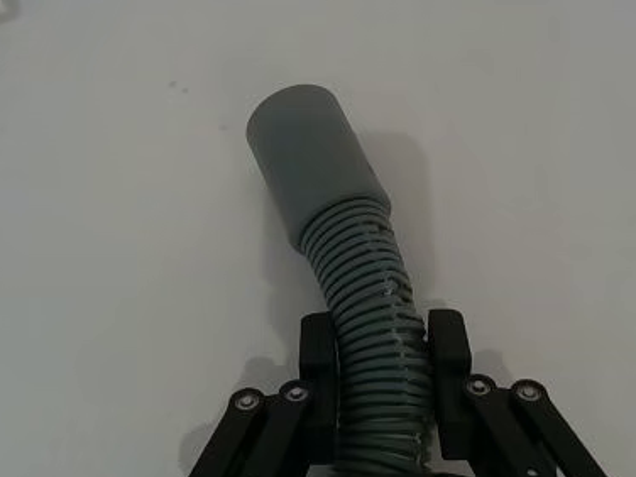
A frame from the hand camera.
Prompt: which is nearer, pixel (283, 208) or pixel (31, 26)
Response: pixel (283, 208)

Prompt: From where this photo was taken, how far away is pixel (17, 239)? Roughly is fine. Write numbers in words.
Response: seven inches

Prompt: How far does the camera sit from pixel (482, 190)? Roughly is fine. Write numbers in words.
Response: seven inches

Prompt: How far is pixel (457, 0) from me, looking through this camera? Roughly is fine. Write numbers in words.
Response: eight inches

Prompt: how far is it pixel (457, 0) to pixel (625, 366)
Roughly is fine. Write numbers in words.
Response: five inches

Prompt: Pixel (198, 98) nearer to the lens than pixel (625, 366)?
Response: no

